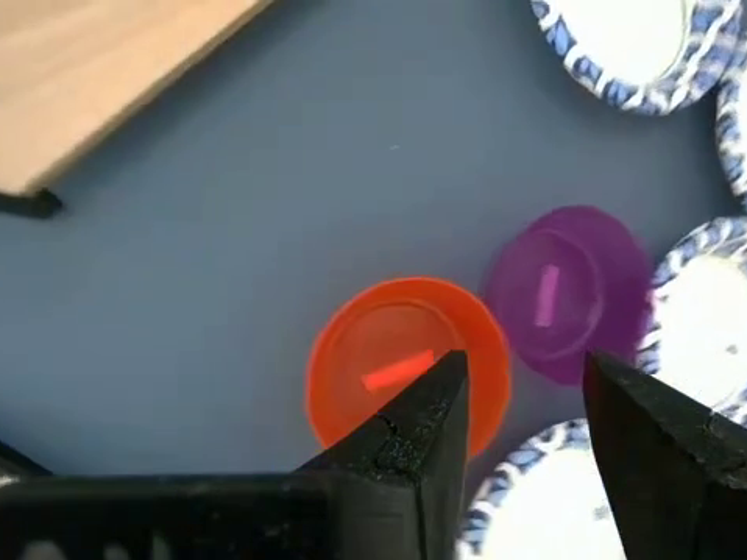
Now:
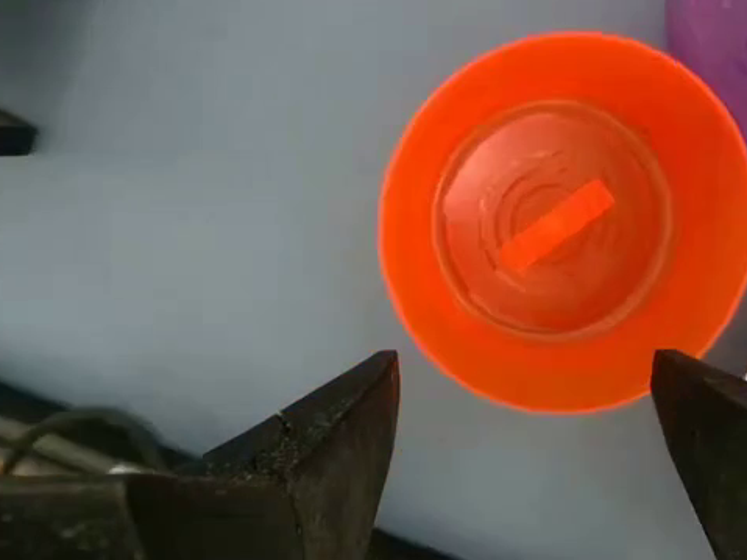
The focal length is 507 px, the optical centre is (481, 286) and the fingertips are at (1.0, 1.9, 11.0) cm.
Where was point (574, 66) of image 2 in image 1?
[433, 293]
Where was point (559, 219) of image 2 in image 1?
[405, 365]
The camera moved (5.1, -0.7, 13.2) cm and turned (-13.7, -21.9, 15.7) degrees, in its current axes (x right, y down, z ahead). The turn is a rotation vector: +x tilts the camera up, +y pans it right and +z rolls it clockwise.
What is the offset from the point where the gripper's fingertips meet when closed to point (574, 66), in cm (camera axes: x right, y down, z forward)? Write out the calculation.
Same point in image 1: (433, 293)
Lens distortion: small
With the camera's turn undone = (433, 293) rotated by (13.7, 21.9, -15.7) degrees = (617, 153)
Parallax in y = 153 - 66 = 87 px
Pixels from centre = 153 - 286 = -133 px
Depth = (focal length * move down - pixels from centre * move ahead) / parallax = (507 * (-0.7) - (-133) * 13.2) / 87 = (-354.9 - (-1755.6)) / 87 = 1400.7 / 87 = 16.1 cm
Right of the camera = (x - centre x) * depth / focal length = (574 - 481) * 16.1 / 507 = 3.0 cm
Down from the camera = (y - centre y) * depth / focal length = (66 - 286) * 16.1 / 507 = -7.0 cm
From the fingertips = (right, down, depth) - fingertips = (3.0, -7.0, 16.1) - (1.0, 1.9, 11.0) = (2.0, -8.9, 5.1) cm
Would the fingertips close on that exact spot? no
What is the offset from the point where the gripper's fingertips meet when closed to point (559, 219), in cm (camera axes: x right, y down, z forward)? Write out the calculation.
Same point in image 1: (405, 365)
Lens distortion: small
With the camera's turn undone = (405, 365) rotated by (13.7, 21.9, -15.7) degrees = (608, 234)
Parallax in x = 608 - 559 = 49 px
Pixels from centre = 608 - 481 = 127 px
Depth = (focal length * move right - pixels from centre * move ahead) / parallax = (507 * 5.1 - 127 * 13.2) / 49 = (2585.7 - 1676.4) / 49 = 909.3 / 49 = 18.6 cm
Right of the camera = (x - centre x) * depth / focal length = (559 - 481) * 18.6 / 507 = 2.9 cm
Down from the camera = (y - centre y) * depth / focal length = (219 - 286) * 18.6 / 507 = -2.5 cm
From the fingertips = (right, down, depth) - fingertips = (2.9, -2.5, 18.6) - (1.0, 1.9, 11.0) = (1.9, -4.4, 7.6) cm
Would the fingertips close on that exact spot? no
